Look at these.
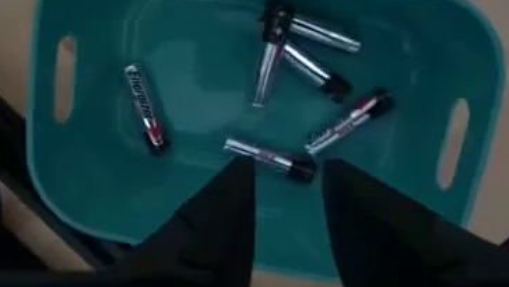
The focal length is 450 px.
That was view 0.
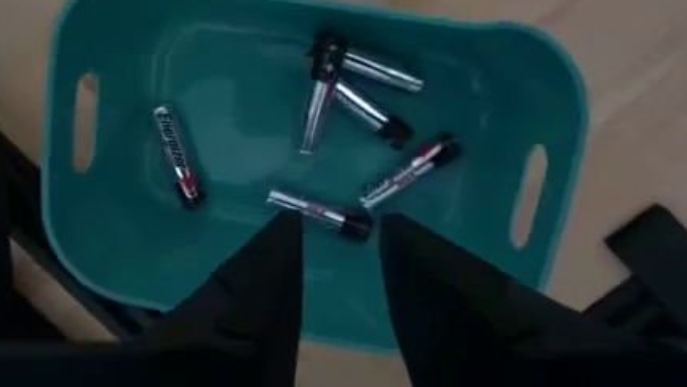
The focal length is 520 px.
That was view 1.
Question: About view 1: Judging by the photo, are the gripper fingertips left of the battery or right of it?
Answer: Right

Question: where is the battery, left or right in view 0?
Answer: Left

